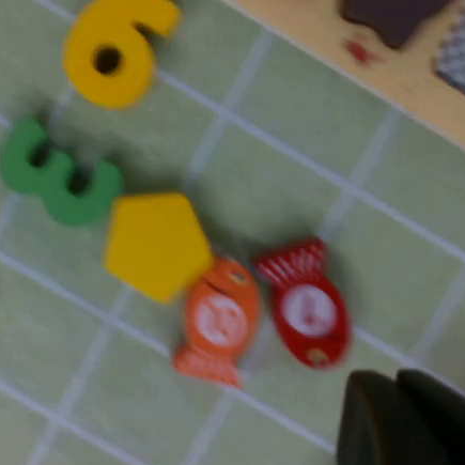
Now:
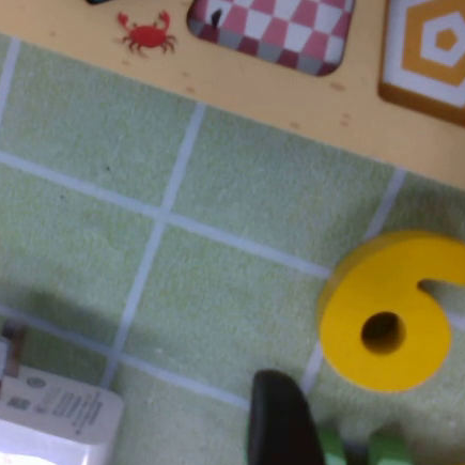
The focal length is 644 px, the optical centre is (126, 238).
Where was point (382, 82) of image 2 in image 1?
out of view
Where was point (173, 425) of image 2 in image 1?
out of view
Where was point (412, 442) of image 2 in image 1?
[125, 167]
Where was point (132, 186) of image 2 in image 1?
out of view
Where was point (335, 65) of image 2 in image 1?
out of view
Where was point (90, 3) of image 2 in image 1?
out of view
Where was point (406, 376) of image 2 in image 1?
[122, 96]
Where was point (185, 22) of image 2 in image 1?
out of view
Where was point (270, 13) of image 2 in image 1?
out of view
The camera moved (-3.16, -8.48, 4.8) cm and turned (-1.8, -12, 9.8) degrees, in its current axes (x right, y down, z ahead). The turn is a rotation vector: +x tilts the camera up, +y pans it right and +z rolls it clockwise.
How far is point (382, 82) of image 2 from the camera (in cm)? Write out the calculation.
Same point in image 1: out of view, so can't triangulate
Depth by eye ≈ 14.4 cm
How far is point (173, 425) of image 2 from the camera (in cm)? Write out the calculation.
Same point in image 1: out of view, so can't triangulate
Depth by eye ≈ 17.3 cm
